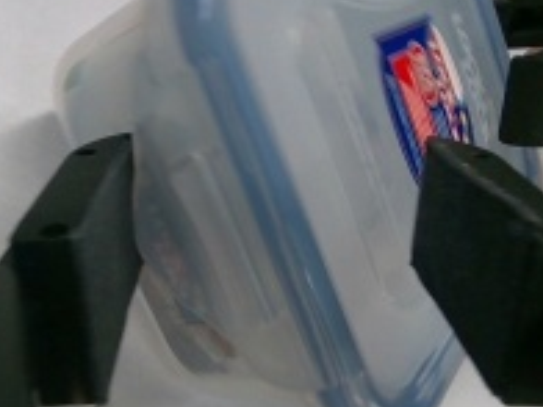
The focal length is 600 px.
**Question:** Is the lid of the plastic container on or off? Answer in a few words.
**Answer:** The lid is on.

**Question:** I'm wondering how far the surface at <450, 405> is from the surface at <466, 303>. In cm, please. Format: JSON
**Answer:** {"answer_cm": 11.9}

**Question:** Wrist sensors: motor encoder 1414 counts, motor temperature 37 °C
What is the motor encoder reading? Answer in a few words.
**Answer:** 1414 counts

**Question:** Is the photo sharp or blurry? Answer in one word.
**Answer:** Blurry

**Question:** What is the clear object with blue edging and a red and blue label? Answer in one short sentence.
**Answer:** It is a plastic food storage container.

**Question:** ok so the surface at <450, 405> and the surface at <522, 192>, which one is further away from the camera in this shot
Format: JSON
**Answer:** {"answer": "surface at <450, 405>"}

**Question:** What depth would a depth sensor at the camera report for the box @ <303, 128>? In cm, please. Format: JSON
**Answer:** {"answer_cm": 10.4}

